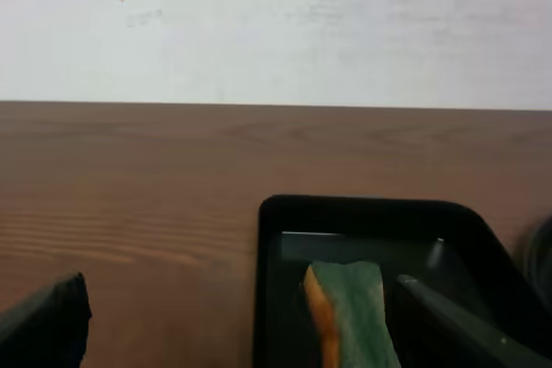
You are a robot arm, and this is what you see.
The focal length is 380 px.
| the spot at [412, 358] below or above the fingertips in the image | below |
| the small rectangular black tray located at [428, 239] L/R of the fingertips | right |
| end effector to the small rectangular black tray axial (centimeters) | 20.1 |
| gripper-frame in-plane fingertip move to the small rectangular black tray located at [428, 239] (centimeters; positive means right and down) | [17.3, 14.0] |
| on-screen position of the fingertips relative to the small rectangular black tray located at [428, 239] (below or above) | below |
